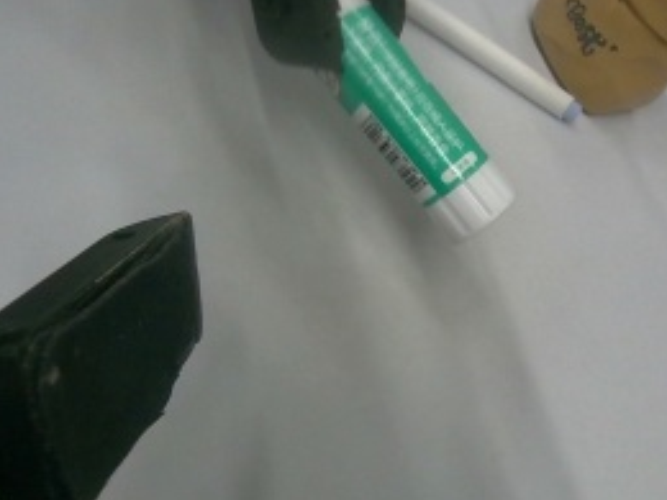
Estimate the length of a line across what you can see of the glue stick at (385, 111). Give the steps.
True size ≈ 2.2 cm
Edge pixels: (362, 129), (425, 80)
Apparent size = √((425 − 362)² + (129 − 80)²) = 80 px
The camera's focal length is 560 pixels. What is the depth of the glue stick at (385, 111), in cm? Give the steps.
Distance = focal length × true size ÷ apparent size = 560 × 2.2 ÷ 80 = 15.4 cm
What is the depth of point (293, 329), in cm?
17.6
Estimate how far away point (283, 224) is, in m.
0.191
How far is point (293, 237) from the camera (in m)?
0.191
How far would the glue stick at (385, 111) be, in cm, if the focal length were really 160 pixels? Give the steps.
Distance = focal length × true size ÷ apparent size = 160 × 2.2 ÷ 80 = 4.4 cm
